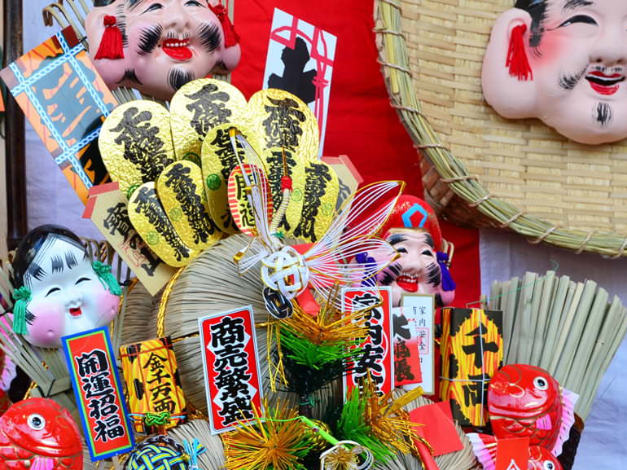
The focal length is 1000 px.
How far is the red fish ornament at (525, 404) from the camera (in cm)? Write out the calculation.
Edge pixels: (531, 365), (532, 444)
Real size ≈ 13.0 cm
Size in pixels = √((532 − 531)² + (444 − 365)²) = 79 px
Distance from the camera = focal length × real size / size in pixels = 1000 × 13.0 / 79 = 164.6 cm
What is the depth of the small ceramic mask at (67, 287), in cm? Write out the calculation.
Edge pixels: (57, 226), (57, 349)
Real size ≈ 18.5 cm
Size in pixels = 349 − 226 = 123 px
Distance from the camera = focal length × real size / size in pixels = 1000 × 18.5 / 123 = 150.4 cm
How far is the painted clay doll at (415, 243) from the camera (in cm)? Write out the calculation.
Edge pixels: (408, 194), (408, 292)
Real size ≈ 17.2 cm
Size in pixels = 292 − 194 = 98 px
Distance from the camera = focal length × real size / size in pixels = 1000 × 17.2 / 98 = 175.5 cm
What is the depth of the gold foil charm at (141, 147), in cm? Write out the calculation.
Edge pixels: (129, 101), (129, 195)
Real size ≈ 14.8 cm
Size in pixels = 195 − 101 = 94 px
Distance from the camera = focal length × real size / size in pixels = 1000 × 14.8 / 94 = 157.4 cm
